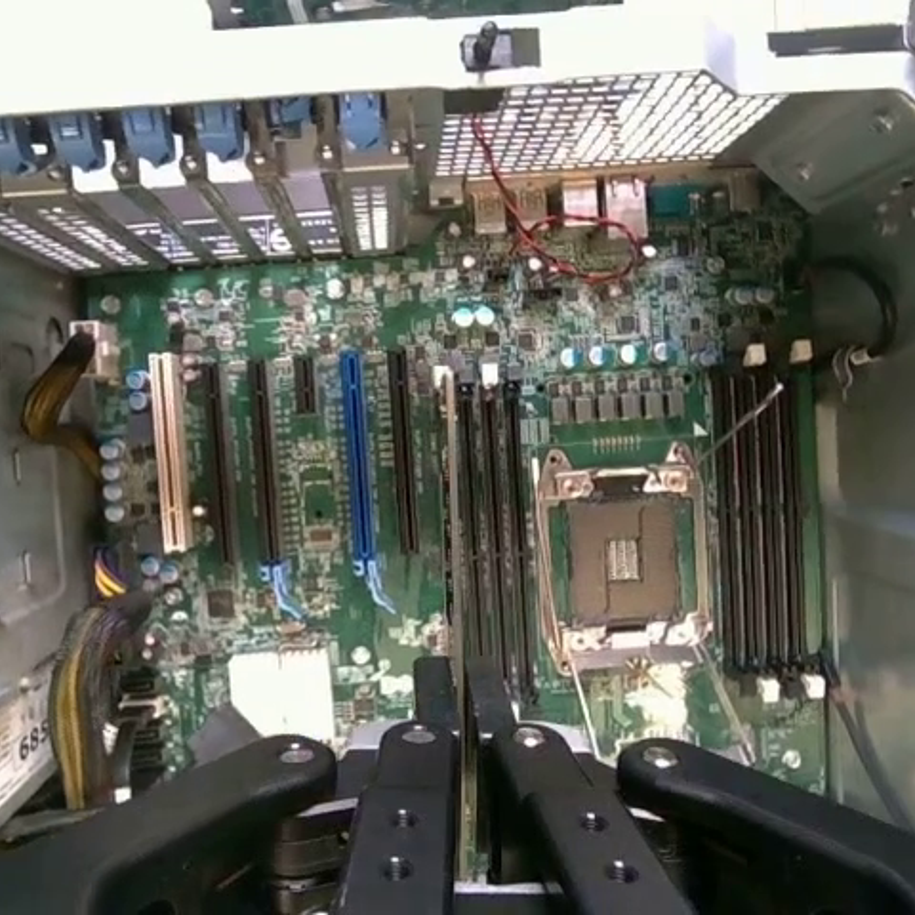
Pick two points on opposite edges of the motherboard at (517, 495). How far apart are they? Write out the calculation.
Actual span ≈ 31.7 cm
Edge pixels: (104, 518), (814, 480)
Span in the image = √((814 - 104)² + (518 - 480)²) = 711 px
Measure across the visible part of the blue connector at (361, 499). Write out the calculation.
Actual span ≈ 10.8 cm
Edge pixels: (342, 353), (376, 603)
Span in the image = √((376 - 342)² + (603 - 353)²) = 252 px
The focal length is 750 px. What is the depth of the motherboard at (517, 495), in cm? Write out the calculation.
Depth = focal length × actual span / span in the image = 750 × 31.7 / 711 = 33.4 cm
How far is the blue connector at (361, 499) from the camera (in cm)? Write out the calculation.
Depth = focal length × actual span / span in the image = 750 × 10.8 / 252 = 32.1 cm
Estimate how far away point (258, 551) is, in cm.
33.4
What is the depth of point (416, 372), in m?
0.332
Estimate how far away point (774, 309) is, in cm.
33.4
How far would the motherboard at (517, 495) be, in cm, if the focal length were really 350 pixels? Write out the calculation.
Depth = focal length × actual span / span in the image = 350 × 31.7 / 711 = 15.6 cm
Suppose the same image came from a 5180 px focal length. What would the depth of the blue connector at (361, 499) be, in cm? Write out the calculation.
Depth = focal length × actual span / span in the image = 5180 × 10.8 / 252 = 222.0 cm
